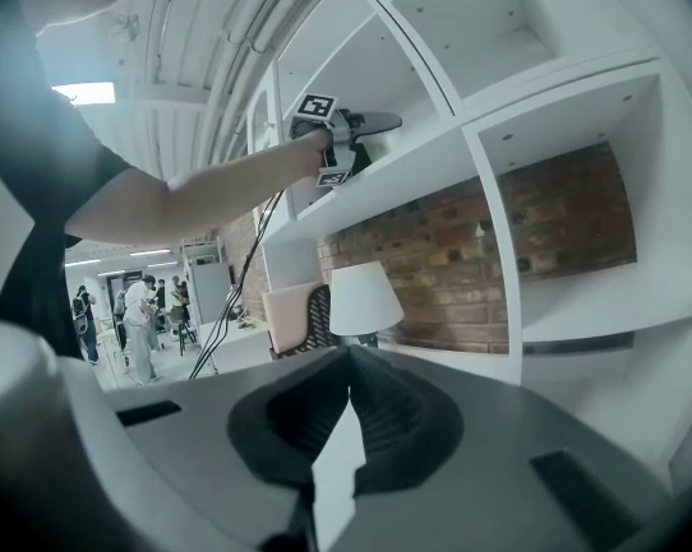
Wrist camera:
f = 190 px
**What's the camera's distance to the surface at (351, 200)?**
0.393 m

**how far away is the surface at (402, 221) from the surface at (501, 332)**
0.429 m

**i need the depth for the surface at (501, 332)**
0.423 m

**Let me know the depth of the surface at (248, 207).**
0.267 m

**Between the surface at (455, 284) and the surface at (402, 221), which is further from where the shot was taken?**
the surface at (402, 221)

